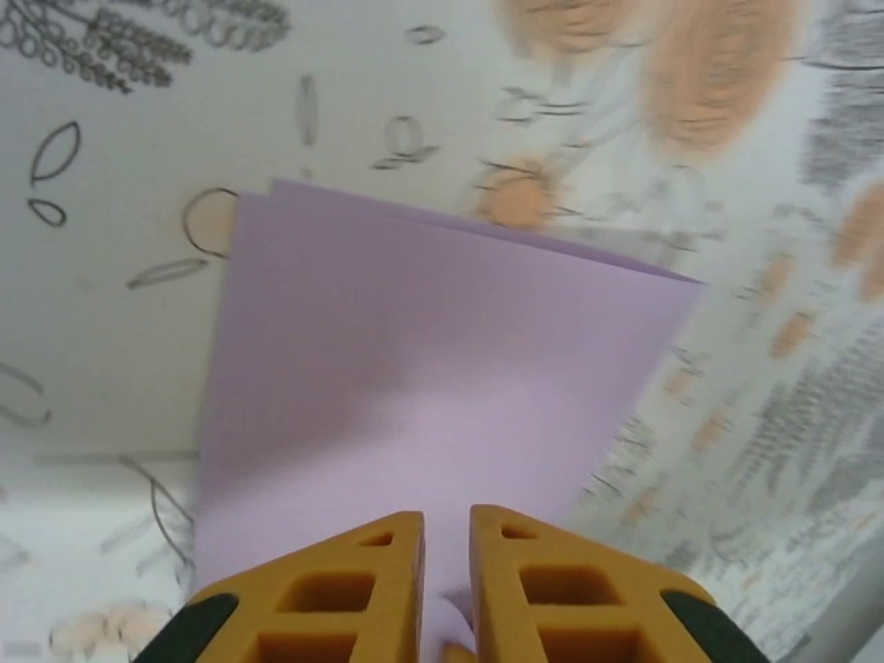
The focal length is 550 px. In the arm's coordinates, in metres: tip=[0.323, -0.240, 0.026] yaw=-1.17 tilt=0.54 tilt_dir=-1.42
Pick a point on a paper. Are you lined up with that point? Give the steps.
Paper: at (412, 359)
Where the gripper would land: (390, 454)
Gap right in the picture ≈ 0.006 m
Gap up in the picture ≈ 0.021 m
Picture right, in the arm's axes = (cos(yaw), sin(yaw)) = (cos(-1.17), sin(-1.17)) = (0.390, -0.921)
Picture up, in the arm's axes = (-sin(yaw), cos(yaw)) = (0.921, 0.390)
Move = gap right × picture right + gap up × picture up = 0.006 × (0.390, -0.921) + 0.021 × (0.921, 0.390) = (0.022, 0.003) m
New position = tip + move = (0.323, -0.240) + (0.022, 0.003) = (0.345, -0.237) m
Length of the move = √(0.022² + 0.003²) = 0.022 m
Lined up (within 0.02 m)? 0.022 ≥ 0.02, so no
